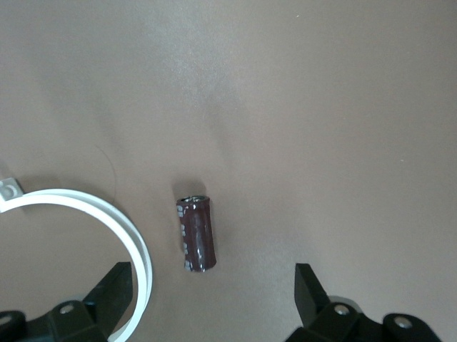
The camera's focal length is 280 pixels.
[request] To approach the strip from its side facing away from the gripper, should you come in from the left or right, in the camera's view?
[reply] left
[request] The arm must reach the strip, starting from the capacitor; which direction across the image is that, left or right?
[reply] left
